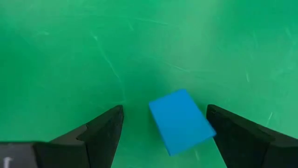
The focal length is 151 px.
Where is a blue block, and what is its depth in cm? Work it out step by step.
Location: (181, 121)
Opposite edges: (170, 94), (193, 146)
Apparent size = sqrt((193 - 170)^2 + (146 - 94)^2) = 57 px
Actual size: about 3.6 cm
Distance = focal length * actual size / apparent size = 151 * 3.6 / 57 = 9.5 cm
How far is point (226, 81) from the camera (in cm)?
11.3
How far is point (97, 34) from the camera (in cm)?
11.1
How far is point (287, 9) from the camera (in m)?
0.117
